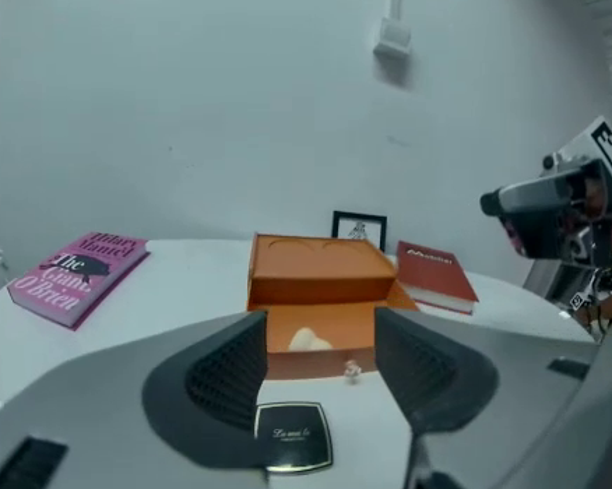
When you look at this photo, can you tell me which of the two, the spot at [132, 229] or the spot at [384, 45], is positioned farther away from the camera that took it? Tell me briefly. the spot at [132, 229]
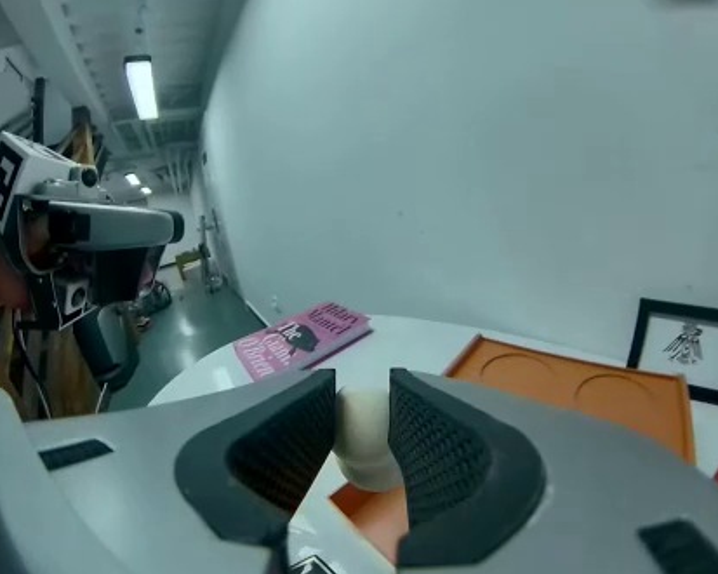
When you look at this photo, can you tell me which of the two, the spot at [273, 63] or the spot at [186, 105], is positioned farther away from the camera that took it? Tell me briefly. the spot at [186, 105]
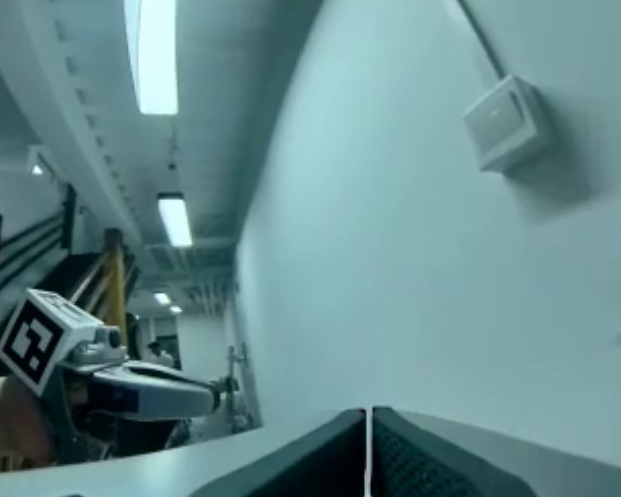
When you look at this photo, can you tell me which of the two, the spot at [86, 239] or the spot at [575, 163], is positioned farther away from the camera that took it? Tell me briefly. the spot at [86, 239]
